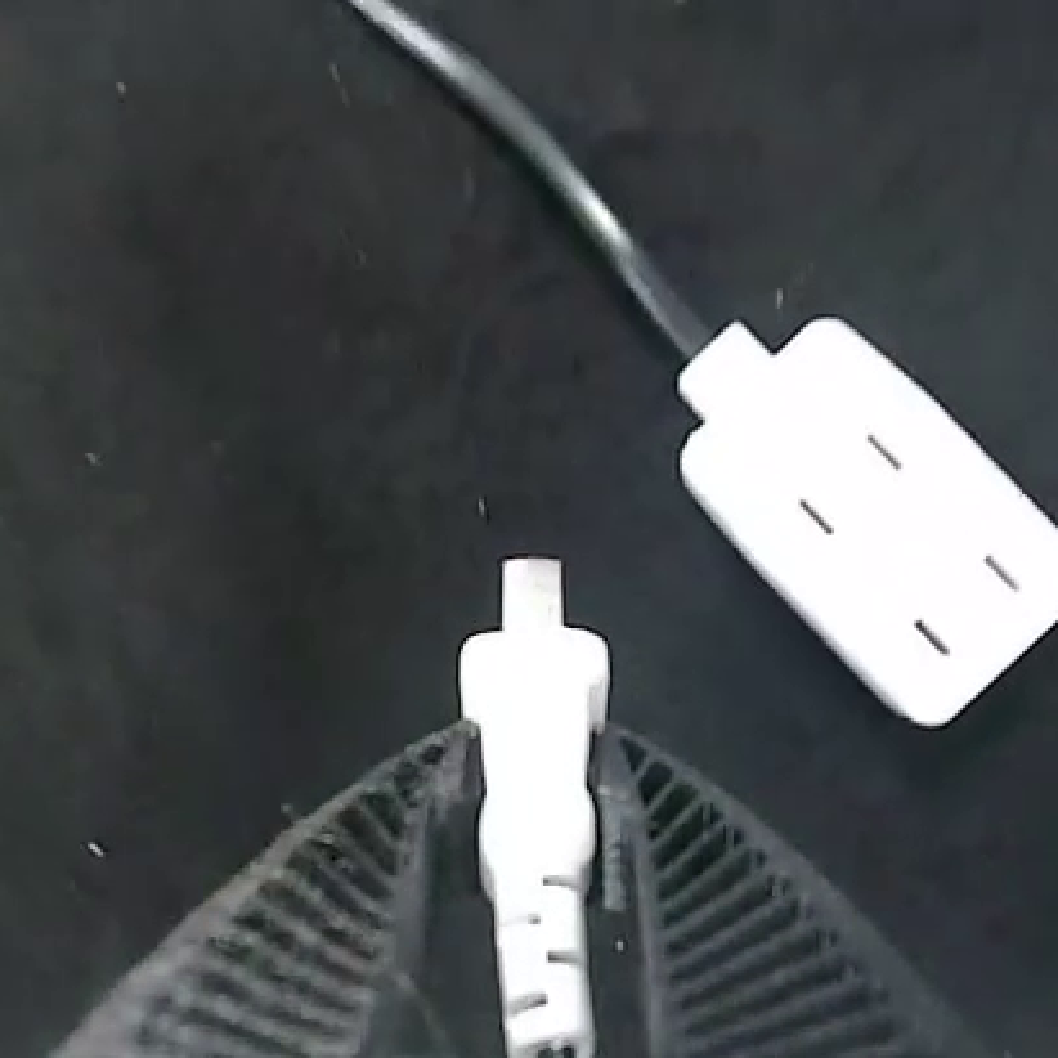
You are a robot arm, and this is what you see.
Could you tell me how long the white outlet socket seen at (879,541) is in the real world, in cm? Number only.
5.5
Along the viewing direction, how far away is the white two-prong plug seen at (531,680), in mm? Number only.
127
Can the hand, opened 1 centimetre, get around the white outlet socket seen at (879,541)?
Nope
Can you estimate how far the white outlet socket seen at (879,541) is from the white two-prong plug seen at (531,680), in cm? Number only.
4.8
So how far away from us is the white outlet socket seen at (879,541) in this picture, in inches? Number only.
5.6
